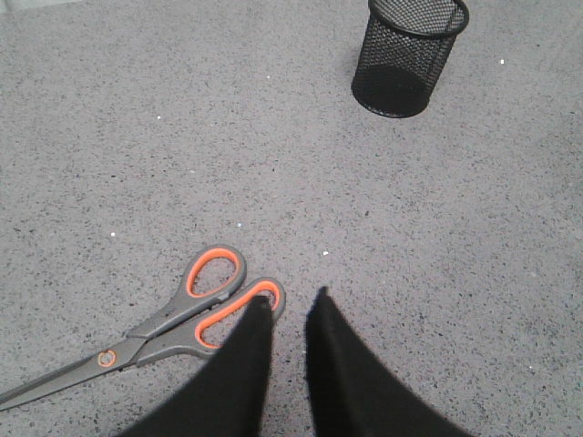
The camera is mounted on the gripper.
Question: Side offset from my fingertips to the scissors? No need to be exact.
Answer: left by 75 mm

Question: how far forward along the tool axis is the scissors relative to the finger tips
No need to be exact.
Answer: 150 mm

Question: I want to point straight at the scissors. In my camera view, up or down?
Answer: down

